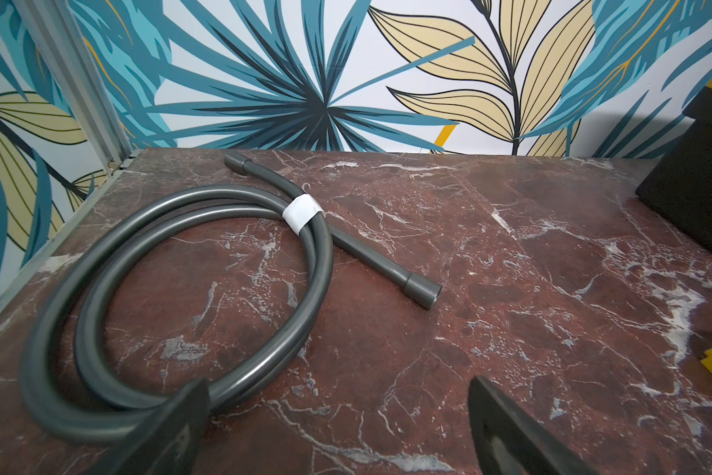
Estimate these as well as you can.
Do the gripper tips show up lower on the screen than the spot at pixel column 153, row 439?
no

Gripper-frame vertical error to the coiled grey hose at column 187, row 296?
5.4 cm down

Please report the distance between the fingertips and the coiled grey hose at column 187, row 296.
17.5 cm

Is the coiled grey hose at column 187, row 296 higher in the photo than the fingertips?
yes

